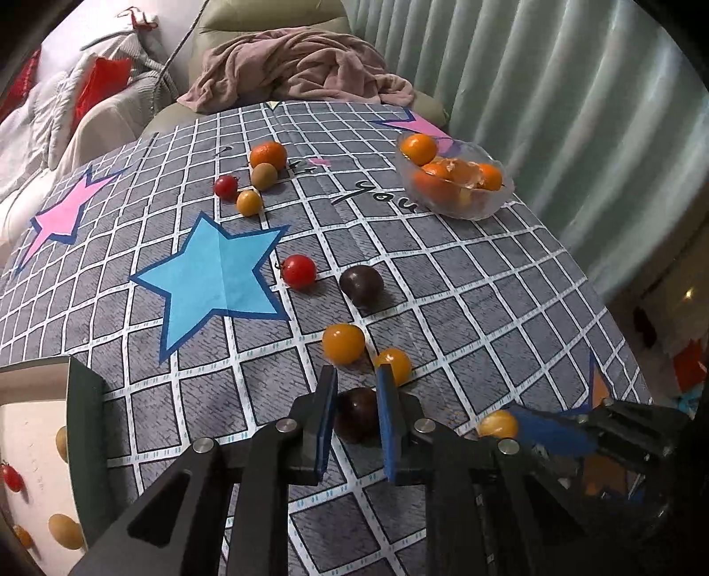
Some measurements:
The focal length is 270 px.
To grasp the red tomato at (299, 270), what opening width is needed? A grasp on the red tomato at (299, 270) requires a jaw opening of about 2.2cm.
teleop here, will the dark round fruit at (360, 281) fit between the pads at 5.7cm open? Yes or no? yes
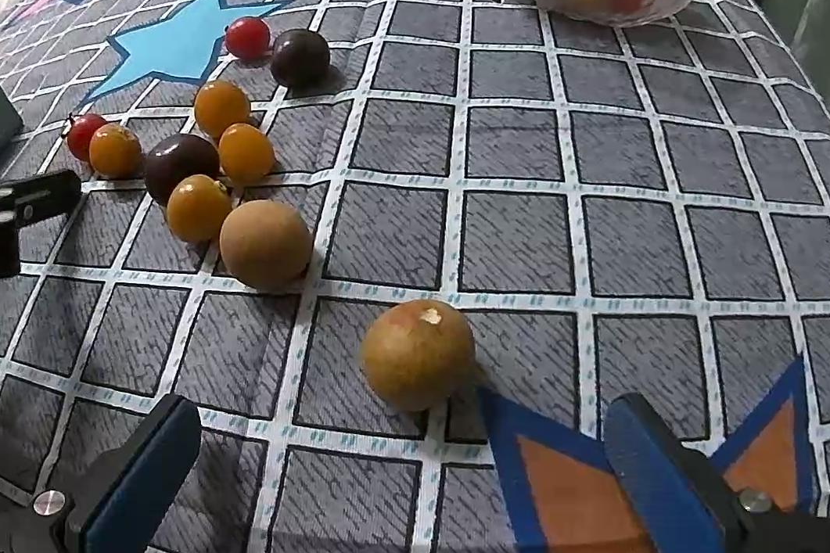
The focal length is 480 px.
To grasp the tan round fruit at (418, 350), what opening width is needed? A grasp on the tan round fruit at (418, 350) requires a jaw opening of about 2.7cm.
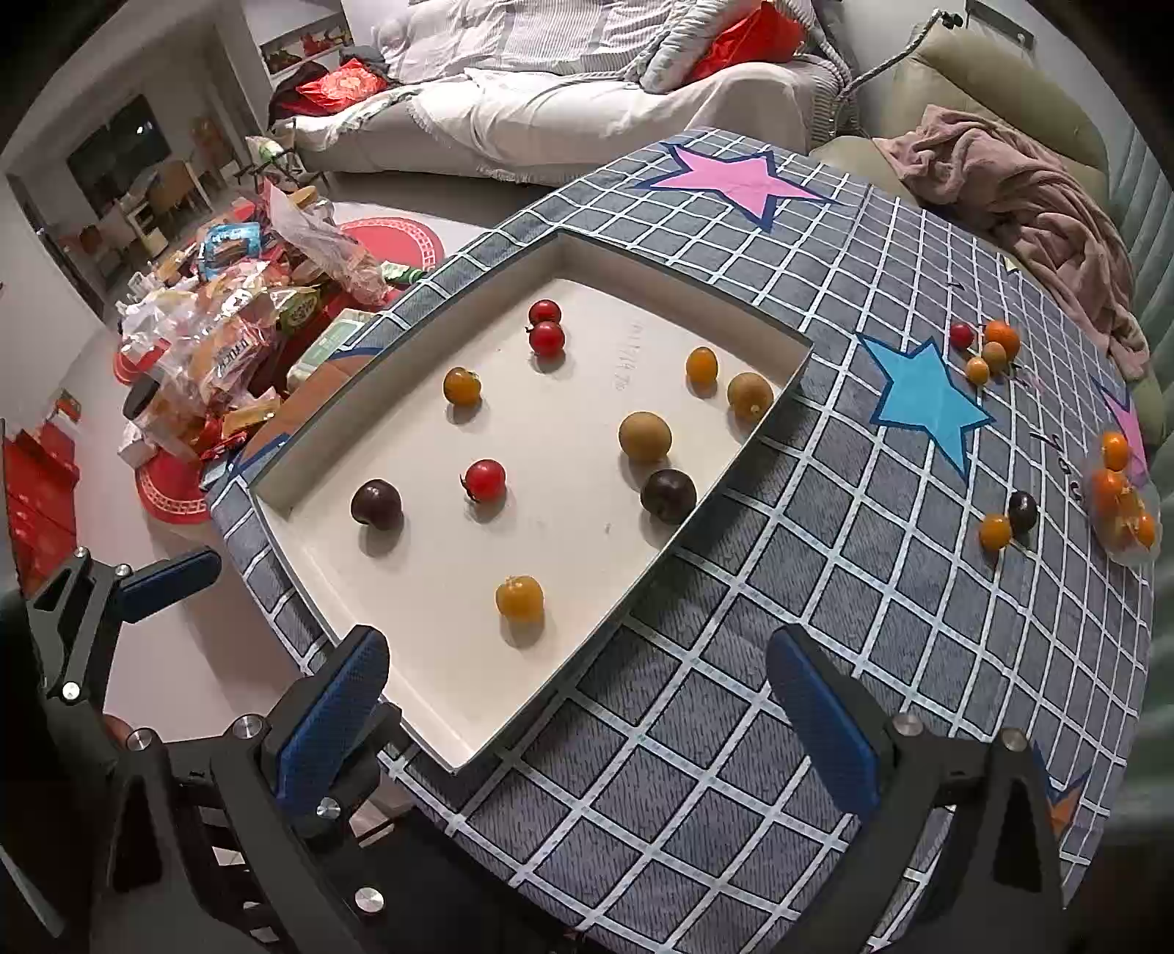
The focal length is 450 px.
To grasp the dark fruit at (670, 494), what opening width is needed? A grasp on the dark fruit at (670, 494) requires a jaw opening of about 2.5cm.
